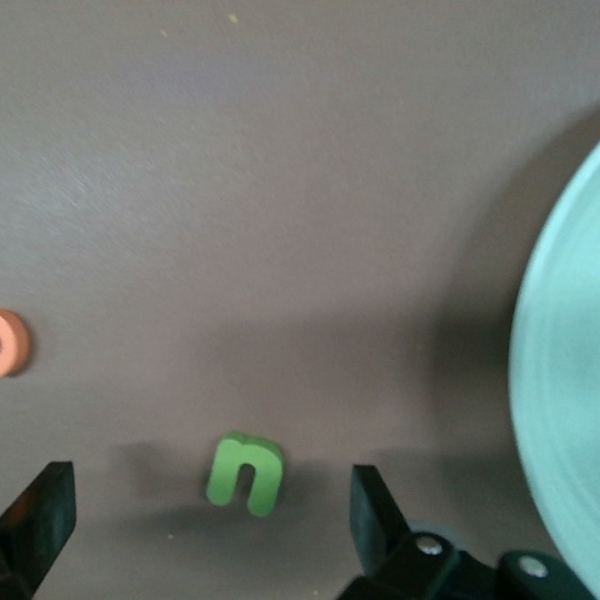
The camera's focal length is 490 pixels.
<question>How far are the pincers' tips from the round pale mint-green plate at pixel column 578, row 346? Roughly is fine.</question>
<answer>12cm</answer>
